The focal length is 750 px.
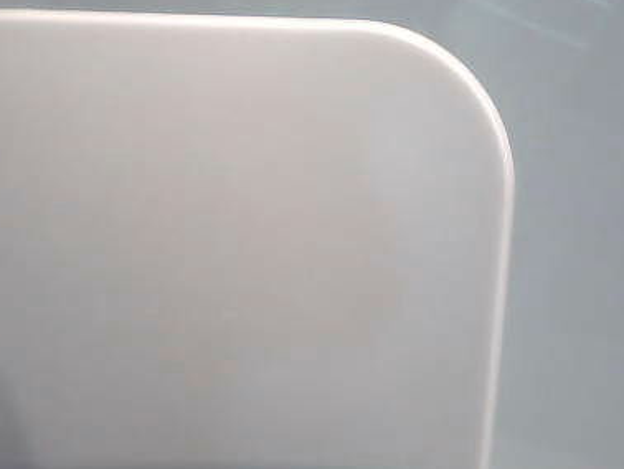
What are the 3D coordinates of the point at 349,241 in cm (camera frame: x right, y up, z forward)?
(0.3, -0.1, 7.0)

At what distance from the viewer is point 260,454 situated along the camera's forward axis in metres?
0.07

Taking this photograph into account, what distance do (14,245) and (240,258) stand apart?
0.02 m

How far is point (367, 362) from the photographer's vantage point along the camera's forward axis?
72 mm

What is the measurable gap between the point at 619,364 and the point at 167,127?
269 mm

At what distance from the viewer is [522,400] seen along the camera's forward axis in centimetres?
28.9

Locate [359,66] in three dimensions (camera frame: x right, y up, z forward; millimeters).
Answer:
(4, 15, 69)

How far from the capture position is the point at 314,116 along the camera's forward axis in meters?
0.07

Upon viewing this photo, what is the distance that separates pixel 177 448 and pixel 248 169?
0.03 meters

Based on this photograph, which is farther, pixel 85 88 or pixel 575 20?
pixel 575 20

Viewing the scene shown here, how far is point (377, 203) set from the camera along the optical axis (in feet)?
0.23

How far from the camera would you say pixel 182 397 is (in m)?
0.07

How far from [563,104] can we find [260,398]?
0.25 metres

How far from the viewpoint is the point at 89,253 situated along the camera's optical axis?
67 millimetres

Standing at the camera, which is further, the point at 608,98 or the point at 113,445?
the point at 608,98

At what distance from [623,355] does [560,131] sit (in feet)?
0.29

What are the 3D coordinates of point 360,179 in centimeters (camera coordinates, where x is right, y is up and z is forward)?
(0.4, 0.5, 7.0)

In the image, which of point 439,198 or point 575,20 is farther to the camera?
point 575,20

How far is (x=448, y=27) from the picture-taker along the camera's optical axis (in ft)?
0.96

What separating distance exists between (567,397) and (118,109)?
263 millimetres

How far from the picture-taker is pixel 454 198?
0.07m
